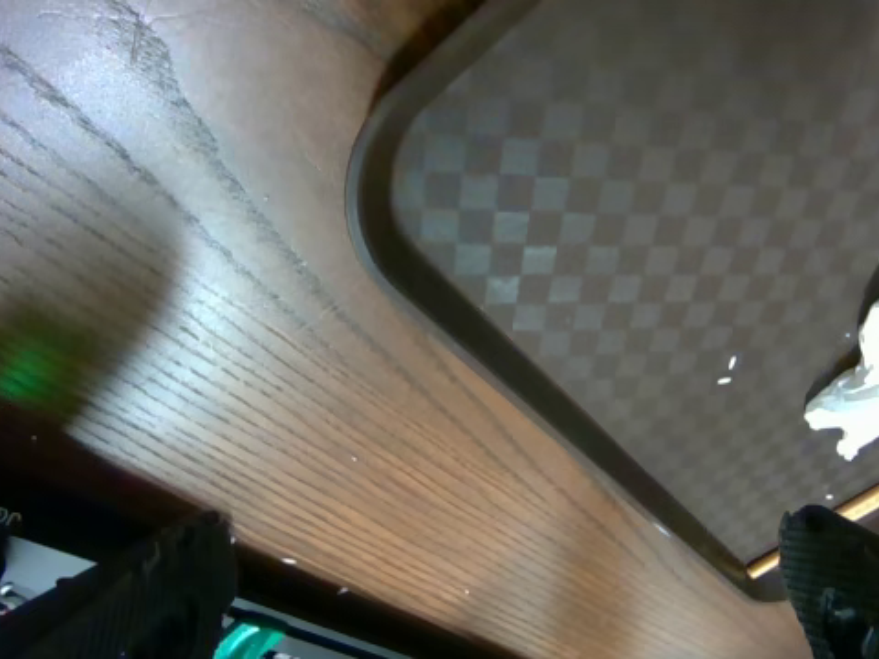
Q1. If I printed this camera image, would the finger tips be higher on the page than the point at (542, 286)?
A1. no

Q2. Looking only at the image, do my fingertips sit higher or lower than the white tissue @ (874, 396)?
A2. lower

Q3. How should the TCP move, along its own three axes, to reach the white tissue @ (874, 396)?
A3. right by 18.3 cm; down by 8.4 cm; forward by 17.5 cm

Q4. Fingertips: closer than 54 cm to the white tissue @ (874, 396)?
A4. yes

